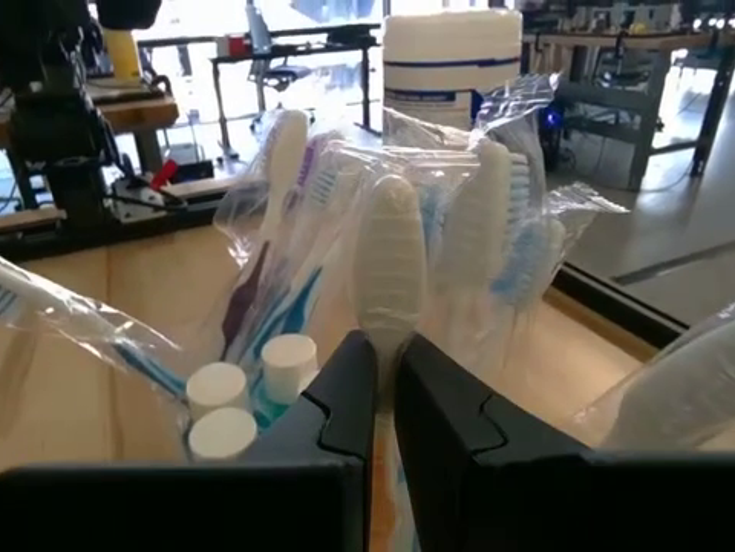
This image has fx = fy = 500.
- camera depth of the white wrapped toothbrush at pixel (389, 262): 9.9 centimetres
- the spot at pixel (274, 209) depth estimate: 20.5 centimetres
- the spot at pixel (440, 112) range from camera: 35.9 centimetres
